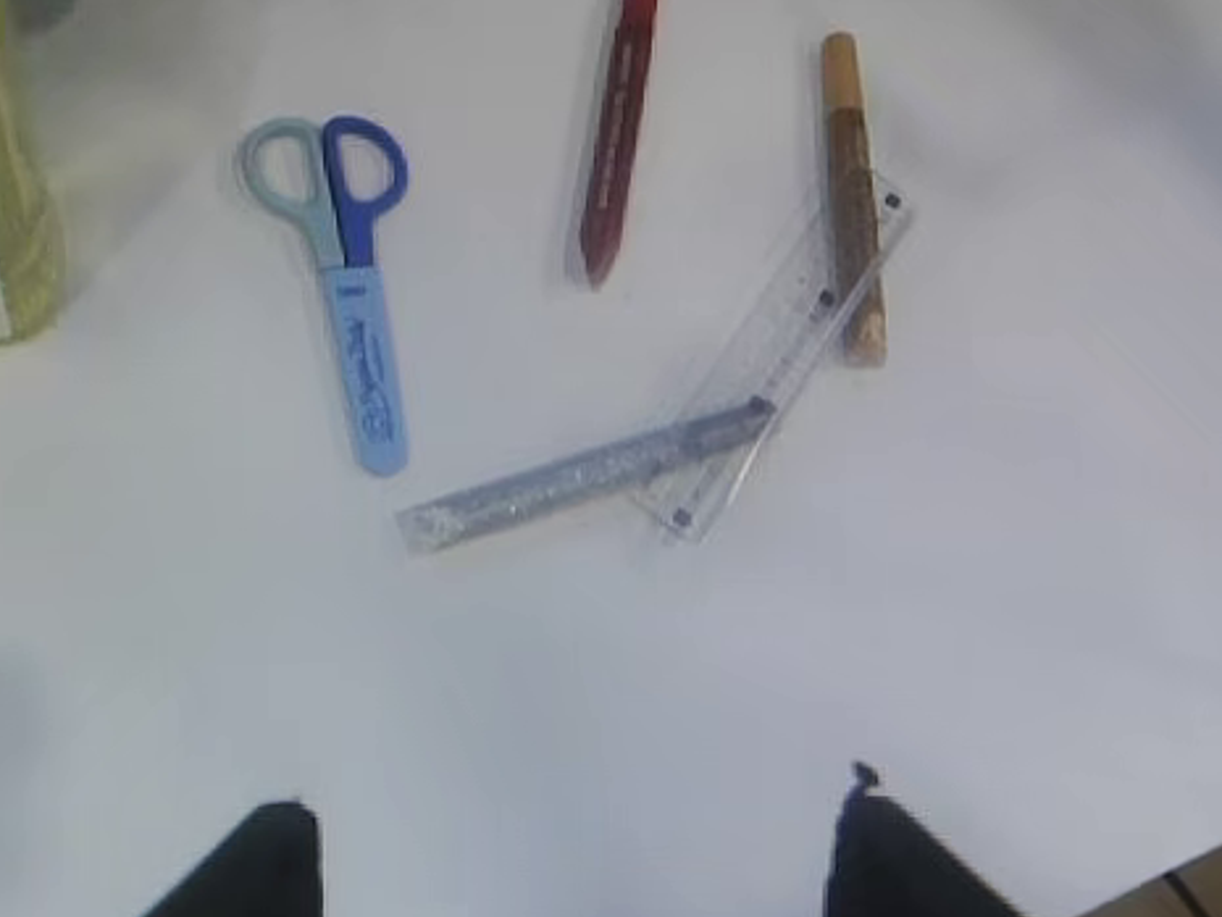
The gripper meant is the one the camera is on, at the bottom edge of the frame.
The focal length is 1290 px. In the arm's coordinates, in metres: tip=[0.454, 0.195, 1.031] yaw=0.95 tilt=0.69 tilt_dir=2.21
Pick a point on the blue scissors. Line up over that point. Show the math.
Blue scissors: pixel (337, 224)
Where the gripper would land: (332, 913)
Error right in the image ≈ -0.012 m
Error up in the image ≈ 0.216 m
Image right, in the arm's axes = (cos(yaw), sin(yaw)) = (cos(0.95), sin(0.95)) = (0.582, 0.813)
Image up, in the arm's axes = (-sin(yaw), cos(yaw)) = (-0.813, 0.582)
Move = error right × image right + error up × image up = -0.012 × (0.582, 0.813) + 0.216 × (-0.813, 0.582) = (-0.183, 0.116) m
Goal = tip + move = (0.454, 0.195) + (-0.183, 0.116) = (0.271, 0.311) m
Length of the move = √((-0.183)² + 0.116²) = 0.217 m
Lined up before the move (within 0.02 m)? 0.217 ≥ 0.02, so no
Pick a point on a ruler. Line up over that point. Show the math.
Ruler: pixel (684, 469)
Where the gripper would land: (332, 913)
Error right in the image ≈ 0.106 m
Error up in the image ≈ 0.142 m
Image right, in the arm's axes = (cos(yaw), sin(yaw)) = (cos(0.95), sin(0.95)) = (0.582, 0.813)
Image up, in the arm's axes = (-sin(yaw), cos(yaw)) = (-0.813, 0.582)
Move = error right × image right + error up × image up = 0.106 × (0.582, 0.813) + 0.142 × (-0.813, 0.582) = (-0.054, 0.169) m
Goal = tip + move = (0.454, 0.195) + (-0.054, 0.169) = (0.400, 0.364) m
Length of the move = √((-0.054)² + 0.169²) = 0.177 m
Lined up before the move (within 0.02 m)? 0.177 ≥ 0.02, so no
